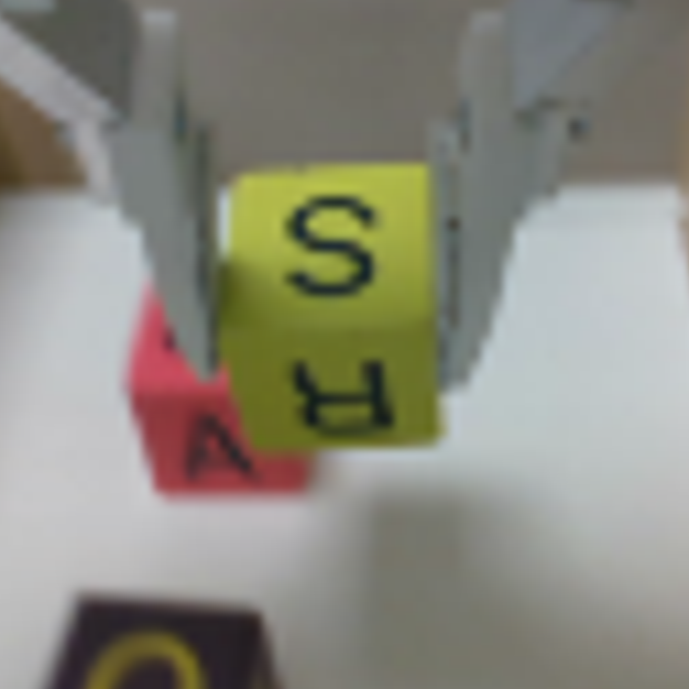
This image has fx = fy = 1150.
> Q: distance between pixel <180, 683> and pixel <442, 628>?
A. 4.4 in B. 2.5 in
B. 2.5 in
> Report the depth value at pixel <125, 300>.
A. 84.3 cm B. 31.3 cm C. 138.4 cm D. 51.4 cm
B. 31.3 cm
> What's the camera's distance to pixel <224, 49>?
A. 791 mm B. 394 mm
B. 394 mm
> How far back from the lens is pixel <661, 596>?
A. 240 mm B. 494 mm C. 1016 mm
A. 240 mm
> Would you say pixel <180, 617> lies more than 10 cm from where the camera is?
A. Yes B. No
A. Yes
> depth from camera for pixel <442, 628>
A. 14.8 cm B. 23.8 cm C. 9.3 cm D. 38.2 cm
B. 23.8 cm
